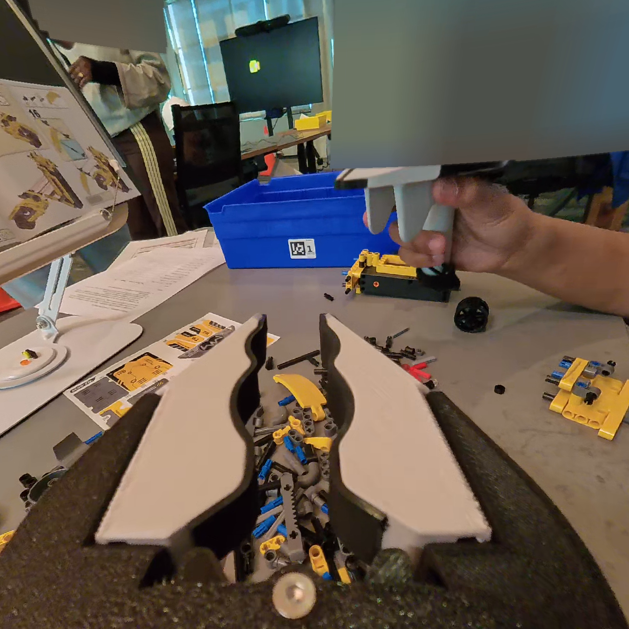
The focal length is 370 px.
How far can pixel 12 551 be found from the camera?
0.178 feet

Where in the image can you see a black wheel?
(471, 315)

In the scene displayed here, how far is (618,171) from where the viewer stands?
1.91m

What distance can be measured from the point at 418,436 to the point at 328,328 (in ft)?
0.18

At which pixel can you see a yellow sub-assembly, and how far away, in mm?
(594, 398), 262 mm

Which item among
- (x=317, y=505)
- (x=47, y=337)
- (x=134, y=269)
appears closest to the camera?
(x=317, y=505)

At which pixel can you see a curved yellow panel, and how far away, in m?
(302, 393), 0.303 m

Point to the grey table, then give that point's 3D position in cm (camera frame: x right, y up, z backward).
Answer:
(595, 505), at (16.1, -11.2, -21.3)

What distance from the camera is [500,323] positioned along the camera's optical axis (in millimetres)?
397

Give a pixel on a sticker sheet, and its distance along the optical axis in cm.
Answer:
(140,373), 38.0 cm

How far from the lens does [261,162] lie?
3.11 meters

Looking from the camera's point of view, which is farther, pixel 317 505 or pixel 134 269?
pixel 134 269

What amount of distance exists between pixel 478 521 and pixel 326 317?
8.3cm

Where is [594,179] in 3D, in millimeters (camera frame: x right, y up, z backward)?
(1365, 638, -2001)

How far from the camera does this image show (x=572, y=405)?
276 mm

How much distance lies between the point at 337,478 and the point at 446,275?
398mm

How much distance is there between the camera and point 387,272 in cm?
46.7

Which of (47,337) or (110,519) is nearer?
(110,519)

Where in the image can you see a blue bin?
(285, 224)

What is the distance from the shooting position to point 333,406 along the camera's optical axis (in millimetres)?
107

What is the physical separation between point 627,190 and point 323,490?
2.42m

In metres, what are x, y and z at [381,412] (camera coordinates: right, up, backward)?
(0.016, -0.024, -0.087)

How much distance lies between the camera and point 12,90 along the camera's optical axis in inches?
13.71
